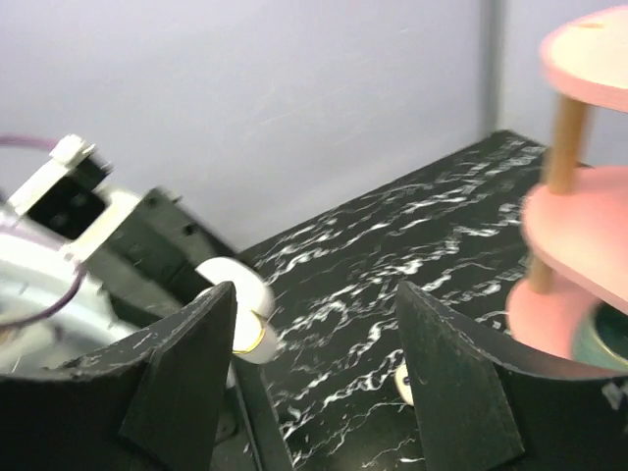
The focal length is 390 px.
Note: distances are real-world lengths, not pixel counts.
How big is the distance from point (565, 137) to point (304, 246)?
1.572 feet

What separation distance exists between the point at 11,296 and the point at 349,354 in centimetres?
42.5

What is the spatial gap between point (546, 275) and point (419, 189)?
34.8 cm

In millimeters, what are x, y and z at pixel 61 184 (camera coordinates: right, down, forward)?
(-166, -35, 246)

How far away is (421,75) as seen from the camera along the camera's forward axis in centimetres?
77.4

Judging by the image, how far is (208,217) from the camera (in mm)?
778

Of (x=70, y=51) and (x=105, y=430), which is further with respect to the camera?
(x=70, y=51)

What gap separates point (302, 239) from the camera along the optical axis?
2.520 feet

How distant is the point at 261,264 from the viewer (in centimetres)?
74.5

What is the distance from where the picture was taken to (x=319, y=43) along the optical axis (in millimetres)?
669

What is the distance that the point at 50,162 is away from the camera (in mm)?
251

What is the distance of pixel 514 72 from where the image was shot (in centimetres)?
78.5

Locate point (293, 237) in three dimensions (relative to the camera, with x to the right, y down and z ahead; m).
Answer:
(-0.048, -0.003, 0.780)

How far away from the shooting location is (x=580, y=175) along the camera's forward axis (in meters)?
0.43

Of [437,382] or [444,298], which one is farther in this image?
[444,298]

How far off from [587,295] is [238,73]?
62.1 cm

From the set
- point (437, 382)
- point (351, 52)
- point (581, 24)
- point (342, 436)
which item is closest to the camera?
point (437, 382)

